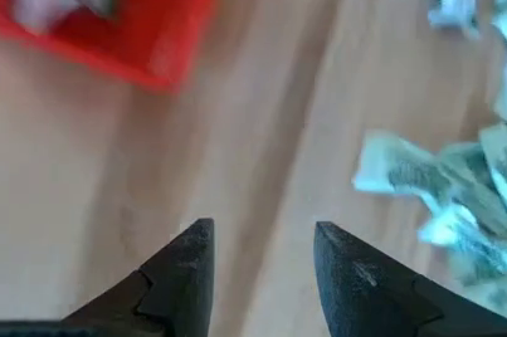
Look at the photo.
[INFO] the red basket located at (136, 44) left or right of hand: left
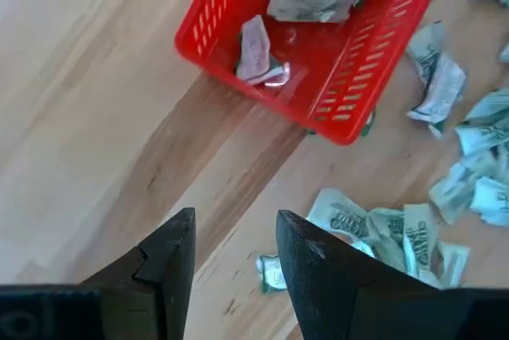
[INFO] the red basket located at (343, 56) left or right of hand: right
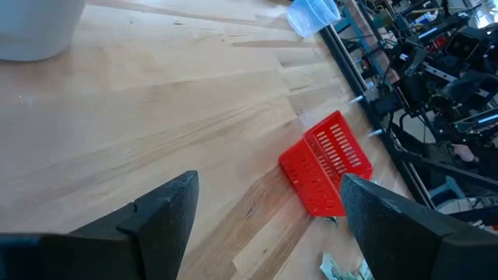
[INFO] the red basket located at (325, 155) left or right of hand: right
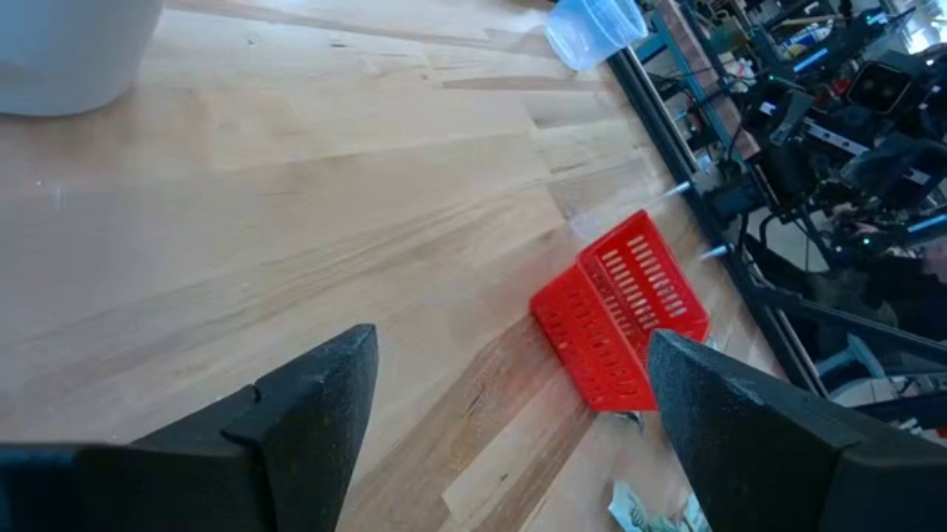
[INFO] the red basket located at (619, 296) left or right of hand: right
